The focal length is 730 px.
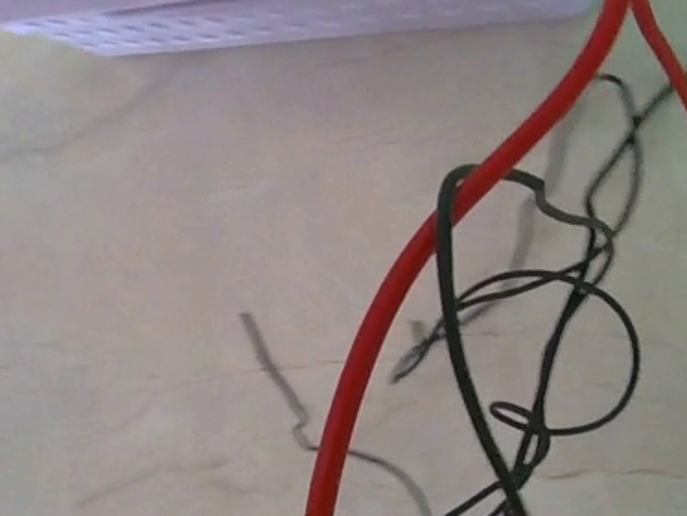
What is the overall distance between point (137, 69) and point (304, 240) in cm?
13.5

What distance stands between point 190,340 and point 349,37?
0.147 meters

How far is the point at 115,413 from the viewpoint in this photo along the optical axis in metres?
0.344

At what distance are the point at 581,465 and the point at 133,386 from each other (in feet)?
0.677

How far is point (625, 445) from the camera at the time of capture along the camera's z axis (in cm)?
23.1

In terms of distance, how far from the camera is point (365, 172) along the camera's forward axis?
0.289m

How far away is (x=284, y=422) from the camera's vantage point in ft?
0.969

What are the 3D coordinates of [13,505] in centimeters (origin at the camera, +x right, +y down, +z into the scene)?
(-18.0, 13.5, 37.5)

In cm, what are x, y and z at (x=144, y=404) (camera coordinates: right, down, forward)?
(-9.5, 7.0, 33.5)

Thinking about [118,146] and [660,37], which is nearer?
[660,37]

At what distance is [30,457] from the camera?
37.2 cm

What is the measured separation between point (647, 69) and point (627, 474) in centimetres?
13.0

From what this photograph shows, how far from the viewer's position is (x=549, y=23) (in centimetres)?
25.9

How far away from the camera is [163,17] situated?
0.916 ft

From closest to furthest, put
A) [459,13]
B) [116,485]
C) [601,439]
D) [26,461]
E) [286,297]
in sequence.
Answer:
[601,439]
[459,13]
[286,297]
[116,485]
[26,461]

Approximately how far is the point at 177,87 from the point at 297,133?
0.247 ft

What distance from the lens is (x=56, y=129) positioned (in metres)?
0.386

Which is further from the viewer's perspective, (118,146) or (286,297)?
(118,146)

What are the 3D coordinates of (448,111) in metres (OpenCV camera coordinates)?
(0.038, -0.054, 0.275)

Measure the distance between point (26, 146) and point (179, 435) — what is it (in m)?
0.191

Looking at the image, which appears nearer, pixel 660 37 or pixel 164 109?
pixel 660 37

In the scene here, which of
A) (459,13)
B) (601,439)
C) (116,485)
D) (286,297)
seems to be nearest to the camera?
(601,439)

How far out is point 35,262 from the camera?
0.385 m
